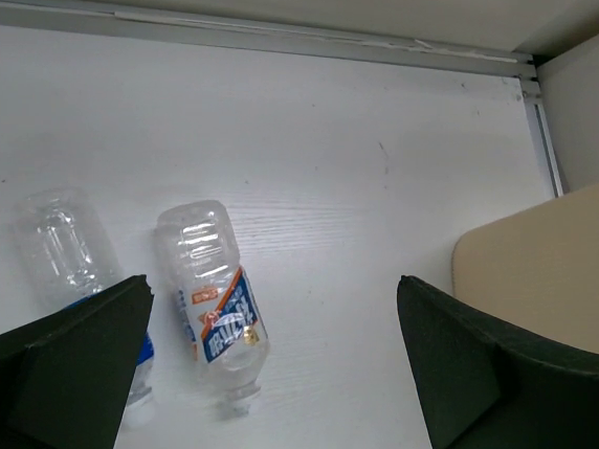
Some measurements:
What's the camera depth reading for the point at (162, 409)?
Options: 229 millimetres | 369 millimetres
369 millimetres
If I drew a straight line from the point at (400, 122) to the point at (162, 409), how long would it be?
Options: 431 millimetres | 264 millimetres
431 millimetres
How far does the point at (413, 338) lie from the point of view of this shot?
Options: 285 millimetres | 130 millimetres
130 millimetres
Depth-wise, the point at (24, 394) or the point at (400, 122): which comes first?
Options: the point at (24, 394) | the point at (400, 122)
the point at (24, 394)
What is the distance between the point at (24, 394) and the point at (5, 176), measured point to point?
Options: 370 millimetres | 208 millimetres | 660 millimetres
370 millimetres
